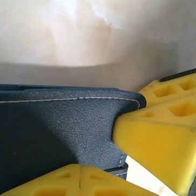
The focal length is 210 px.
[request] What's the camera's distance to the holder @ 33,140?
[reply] That's 7.5 centimetres.
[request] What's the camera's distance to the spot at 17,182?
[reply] That's 7.5 centimetres.
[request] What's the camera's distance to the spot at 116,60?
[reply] That's 10.9 centimetres.
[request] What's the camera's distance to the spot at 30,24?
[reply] That's 7.6 centimetres.
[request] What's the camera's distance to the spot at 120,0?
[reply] That's 10.0 centimetres.
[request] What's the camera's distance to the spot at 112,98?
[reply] That's 9.4 centimetres.
